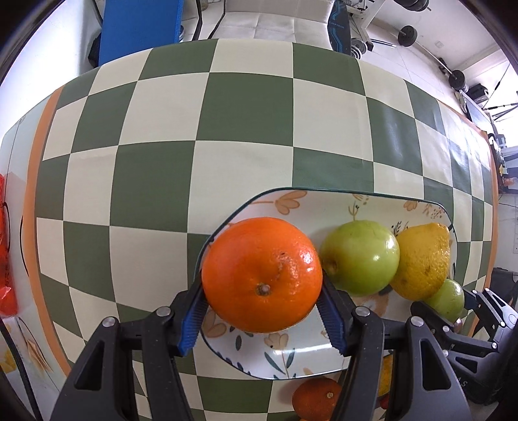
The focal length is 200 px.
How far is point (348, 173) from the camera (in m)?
0.16
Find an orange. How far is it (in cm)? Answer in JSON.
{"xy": [262, 275], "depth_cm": 8.2}
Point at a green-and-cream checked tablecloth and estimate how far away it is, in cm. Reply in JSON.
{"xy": [226, 135], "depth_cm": 14.8}
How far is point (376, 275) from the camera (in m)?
0.10
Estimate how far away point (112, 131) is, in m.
0.14
